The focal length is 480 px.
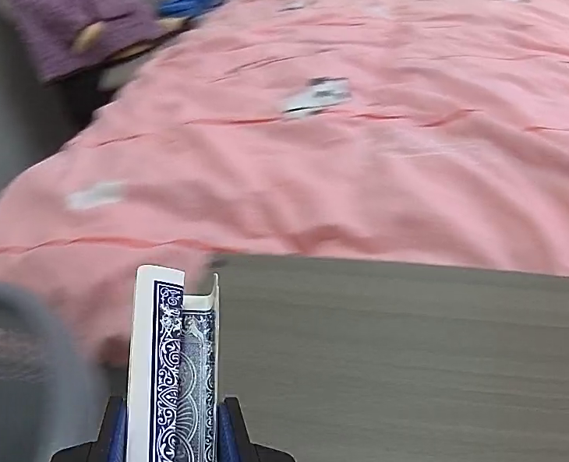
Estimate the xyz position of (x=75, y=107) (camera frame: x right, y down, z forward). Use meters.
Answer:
(-0.619, -0.398, 1.339)

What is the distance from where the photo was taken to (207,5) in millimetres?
1727

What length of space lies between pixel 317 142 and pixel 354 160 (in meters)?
0.054

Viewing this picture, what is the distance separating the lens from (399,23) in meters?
0.904

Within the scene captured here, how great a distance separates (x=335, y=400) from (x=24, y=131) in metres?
1.617

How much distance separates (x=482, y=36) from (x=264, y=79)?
421mm

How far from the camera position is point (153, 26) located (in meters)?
1.434

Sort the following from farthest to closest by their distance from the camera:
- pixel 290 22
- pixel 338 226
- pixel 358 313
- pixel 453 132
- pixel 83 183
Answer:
pixel 290 22 → pixel 83 183 → pixel 453 132 → pixel 338 226 → pixel 358 313

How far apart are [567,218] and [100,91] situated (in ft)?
4.275

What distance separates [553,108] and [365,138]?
24.9 centimetres

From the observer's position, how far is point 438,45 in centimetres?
75.5

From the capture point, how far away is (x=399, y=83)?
24.55 inches

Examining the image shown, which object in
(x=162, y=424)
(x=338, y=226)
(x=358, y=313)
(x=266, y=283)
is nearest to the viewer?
(x=162, y=424)

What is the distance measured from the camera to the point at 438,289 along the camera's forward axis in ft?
0.785

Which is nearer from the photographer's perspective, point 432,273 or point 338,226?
point 432,273

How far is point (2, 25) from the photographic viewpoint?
1.339 metres

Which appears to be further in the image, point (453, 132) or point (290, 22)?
point (290, 22)

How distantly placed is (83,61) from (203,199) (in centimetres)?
105.0

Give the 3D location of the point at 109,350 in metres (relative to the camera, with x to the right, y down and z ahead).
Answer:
(-0.153, 0.105, 0.393)

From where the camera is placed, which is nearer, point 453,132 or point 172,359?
point 172,359

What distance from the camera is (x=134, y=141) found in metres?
0.646

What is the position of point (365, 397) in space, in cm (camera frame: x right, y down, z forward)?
(3.8, 7.1, 19.9)

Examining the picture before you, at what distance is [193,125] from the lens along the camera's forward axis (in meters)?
0.601
